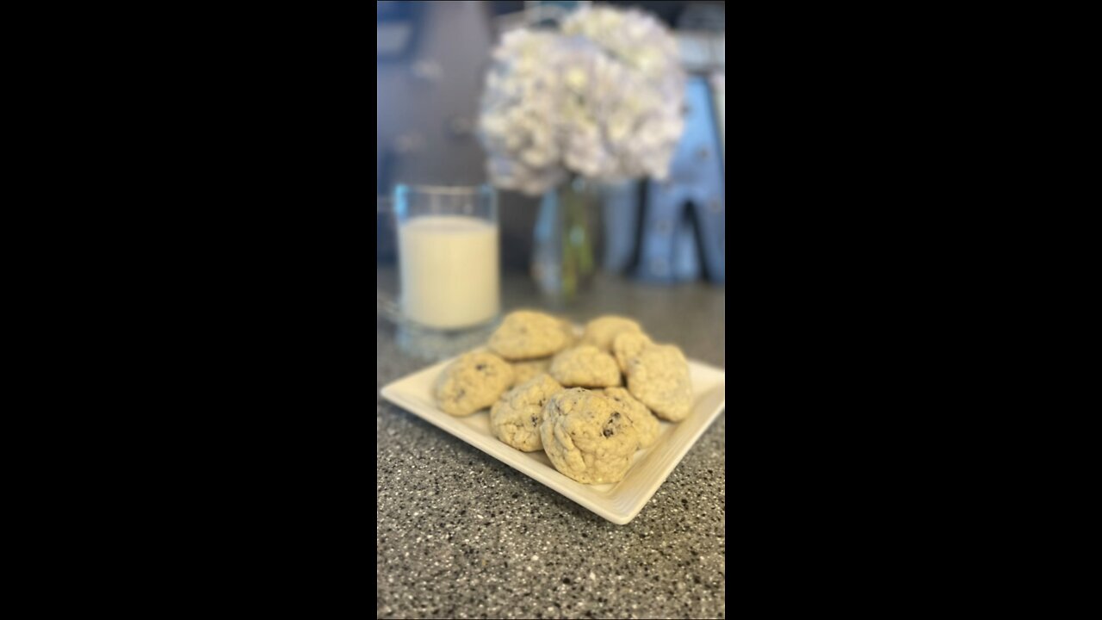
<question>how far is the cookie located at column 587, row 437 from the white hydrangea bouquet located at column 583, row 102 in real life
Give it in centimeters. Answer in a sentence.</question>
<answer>The real-world distance between the white hydrangea bouquet located at column 583, row 102 and the cookie located at column 587, row 437 is approximately 39.7 centimeters.</answer>
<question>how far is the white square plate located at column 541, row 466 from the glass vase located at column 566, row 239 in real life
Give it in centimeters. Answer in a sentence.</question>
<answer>The real-world distance between the glass vase located at column 566, row 239 and the white square plate located at column 541, row 466 is approximately 43.5 centimeters.</answer>
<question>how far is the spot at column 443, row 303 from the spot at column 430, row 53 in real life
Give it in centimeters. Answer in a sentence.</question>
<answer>The real-world distance between the spot at column 430, row 53 and the spot at column 443, row 303 is approximately 35.0 centimeters.</answer>
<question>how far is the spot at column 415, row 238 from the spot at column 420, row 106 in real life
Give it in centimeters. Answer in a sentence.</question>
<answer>The real-world distance between the spot at column 420, row 106 and the spot at column 415, row 238 is approximately 29.4 centimeters.</answer>
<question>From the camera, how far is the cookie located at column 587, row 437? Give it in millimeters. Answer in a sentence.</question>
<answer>Along the camera's viewing axis, the cookie located at column 587, row 437 is 350 millimeters out.</answer>
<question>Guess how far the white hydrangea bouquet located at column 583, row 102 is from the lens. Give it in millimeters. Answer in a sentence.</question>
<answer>From where the picture was taken, the white hydrangea bouquet located at column 583, row 102 is about 629 millimeters away.</answer>
